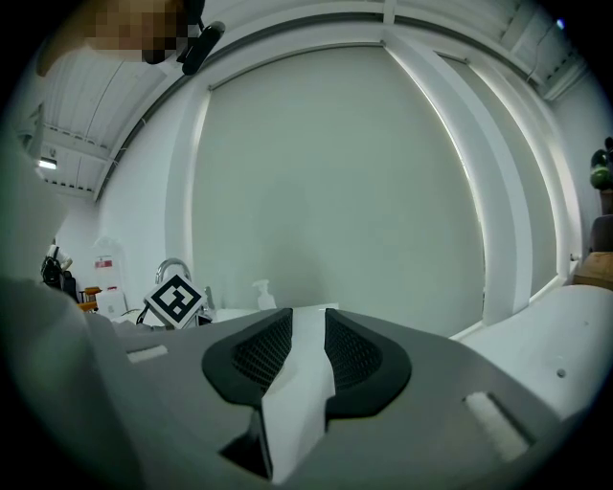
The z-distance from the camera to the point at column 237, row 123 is 681 mm.
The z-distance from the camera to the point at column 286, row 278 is 580 mm.
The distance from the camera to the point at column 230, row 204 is 652 mm.
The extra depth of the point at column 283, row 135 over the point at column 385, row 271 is 106 mm.
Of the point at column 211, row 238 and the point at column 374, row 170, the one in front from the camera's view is the point at column 374, row 170.
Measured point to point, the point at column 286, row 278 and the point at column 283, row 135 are 673 mm apart.
